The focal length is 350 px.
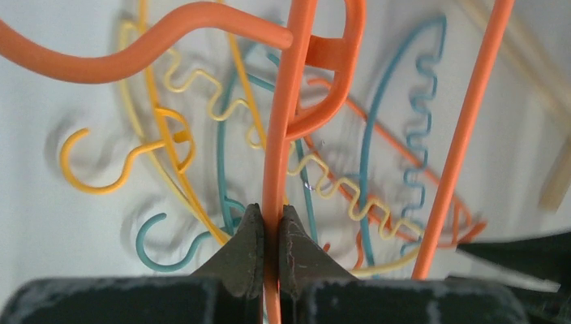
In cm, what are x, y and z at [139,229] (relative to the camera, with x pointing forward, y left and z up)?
(34.0, 14.4, -6.7)

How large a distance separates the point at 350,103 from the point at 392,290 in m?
0.389

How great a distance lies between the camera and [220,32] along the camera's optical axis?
347 mm

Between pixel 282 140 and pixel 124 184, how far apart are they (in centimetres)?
26.8

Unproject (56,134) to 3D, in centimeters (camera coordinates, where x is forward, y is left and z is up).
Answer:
(30.2, 20.3, 2.4)

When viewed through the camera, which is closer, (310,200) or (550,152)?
(310,200)

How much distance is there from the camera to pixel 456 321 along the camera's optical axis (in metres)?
0.031

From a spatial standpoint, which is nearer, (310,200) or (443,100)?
(310,200)

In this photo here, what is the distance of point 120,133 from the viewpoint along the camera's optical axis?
1.057ft

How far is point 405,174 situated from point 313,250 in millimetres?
398

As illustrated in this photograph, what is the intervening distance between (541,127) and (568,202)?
6.50 inches

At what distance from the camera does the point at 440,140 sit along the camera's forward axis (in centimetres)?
47.9

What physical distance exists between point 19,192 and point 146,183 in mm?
105

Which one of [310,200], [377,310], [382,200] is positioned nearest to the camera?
[377,310]

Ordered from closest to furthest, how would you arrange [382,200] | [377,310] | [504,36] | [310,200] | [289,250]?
[377,310] < [289,250] < [310,200] < [382,200] < [504,36]

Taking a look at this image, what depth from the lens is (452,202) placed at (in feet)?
1.648

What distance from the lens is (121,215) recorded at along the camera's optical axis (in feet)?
1.087

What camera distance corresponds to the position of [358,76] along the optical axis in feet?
1.364

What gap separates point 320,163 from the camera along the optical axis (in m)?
0.392

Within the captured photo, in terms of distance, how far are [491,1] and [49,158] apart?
0.530 metres

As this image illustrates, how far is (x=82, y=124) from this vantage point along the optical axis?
30.9 cm

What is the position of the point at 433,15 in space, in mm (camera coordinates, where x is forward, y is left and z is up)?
(448, -188, 187)

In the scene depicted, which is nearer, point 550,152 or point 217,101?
point 217,101
